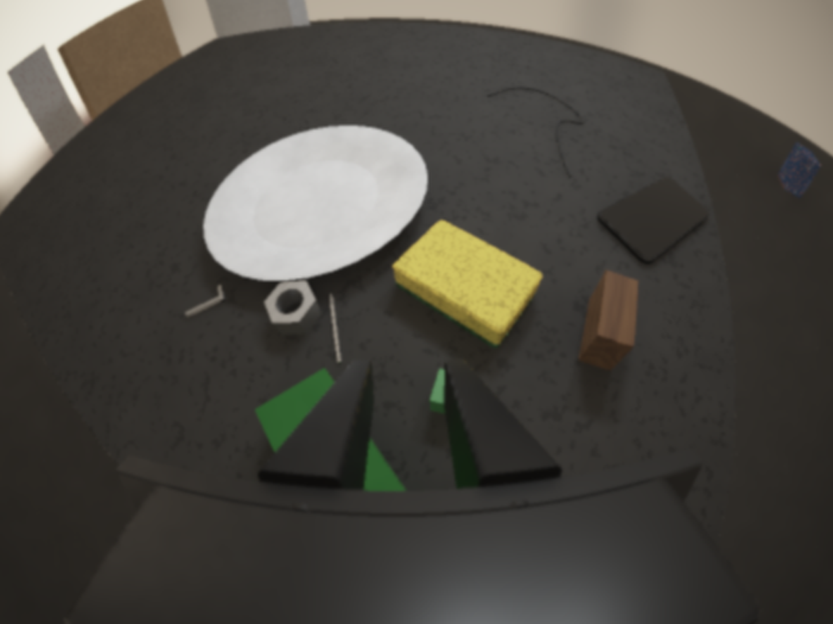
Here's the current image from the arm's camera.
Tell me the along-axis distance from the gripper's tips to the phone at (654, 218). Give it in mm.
228 millimetres
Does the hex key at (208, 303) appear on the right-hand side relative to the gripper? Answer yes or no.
No
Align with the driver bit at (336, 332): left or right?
Left
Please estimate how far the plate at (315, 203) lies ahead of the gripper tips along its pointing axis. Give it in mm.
280 millimetres
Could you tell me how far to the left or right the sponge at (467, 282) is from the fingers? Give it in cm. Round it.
Right 4 centimetres
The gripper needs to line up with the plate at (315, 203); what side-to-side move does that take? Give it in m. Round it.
Left 0.10 metres
